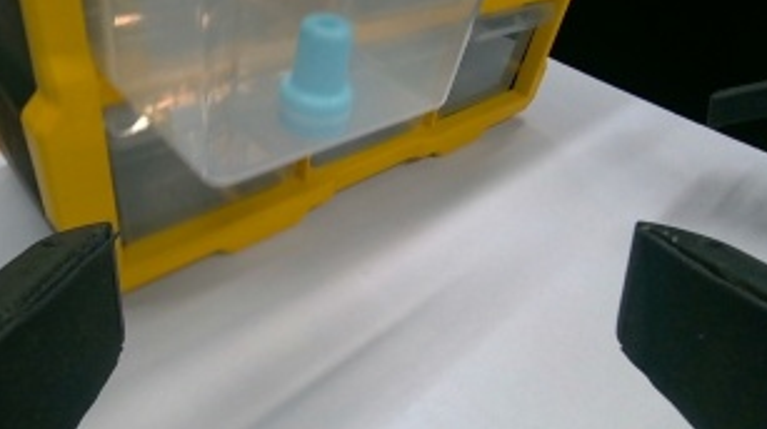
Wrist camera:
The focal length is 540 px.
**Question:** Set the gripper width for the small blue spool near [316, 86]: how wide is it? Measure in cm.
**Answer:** 1.8

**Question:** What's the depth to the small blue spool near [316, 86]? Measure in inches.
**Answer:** 6.6

